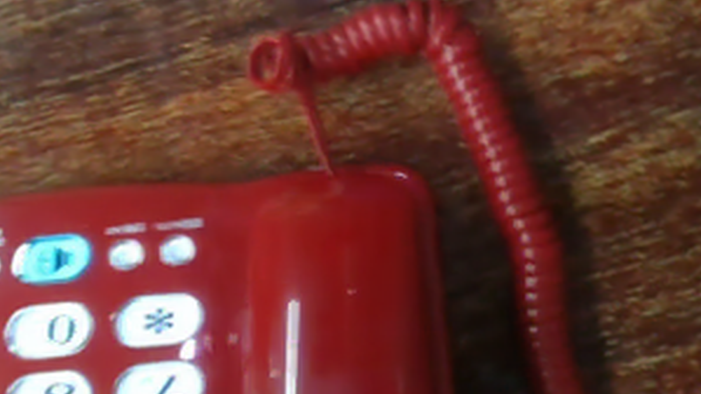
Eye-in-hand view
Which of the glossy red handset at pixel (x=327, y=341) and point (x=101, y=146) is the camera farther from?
Point (x=101, y=146).
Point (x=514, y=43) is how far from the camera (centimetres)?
31.1 cm.
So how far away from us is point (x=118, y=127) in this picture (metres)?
0.323 m.
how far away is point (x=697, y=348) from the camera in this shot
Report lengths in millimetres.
304 mm.
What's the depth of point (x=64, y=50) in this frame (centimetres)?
32.6 cm.
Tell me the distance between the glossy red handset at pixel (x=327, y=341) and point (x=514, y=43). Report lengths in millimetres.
107 mm.
